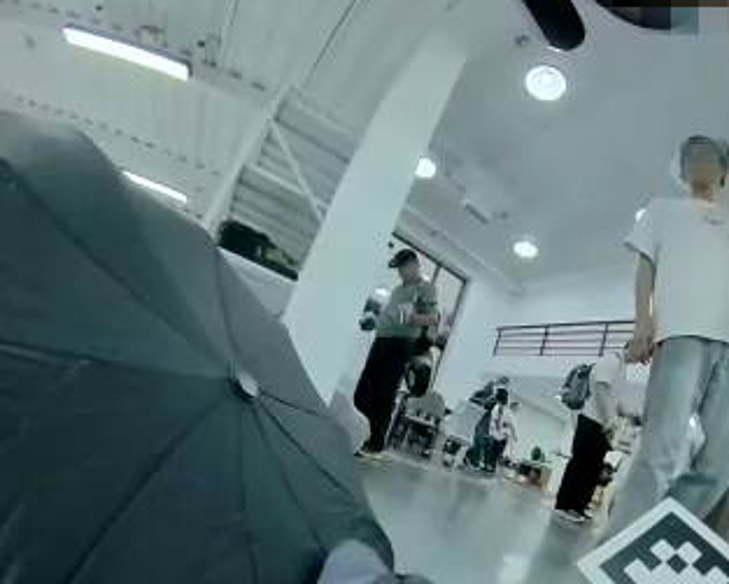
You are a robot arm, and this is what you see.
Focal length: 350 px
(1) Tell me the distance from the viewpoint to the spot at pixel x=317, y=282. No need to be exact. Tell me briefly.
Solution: I'd say 1.5 meters.
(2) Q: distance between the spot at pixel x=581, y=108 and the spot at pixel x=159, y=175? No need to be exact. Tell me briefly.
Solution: About 5.6 meters apart.
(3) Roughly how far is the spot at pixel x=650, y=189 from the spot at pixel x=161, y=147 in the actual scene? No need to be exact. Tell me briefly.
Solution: About 6.8 meters apart.
